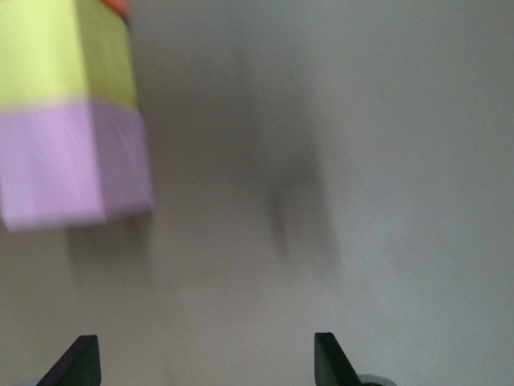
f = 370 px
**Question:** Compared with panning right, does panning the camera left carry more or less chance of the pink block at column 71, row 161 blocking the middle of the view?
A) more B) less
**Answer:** A

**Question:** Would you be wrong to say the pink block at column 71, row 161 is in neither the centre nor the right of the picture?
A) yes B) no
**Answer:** B

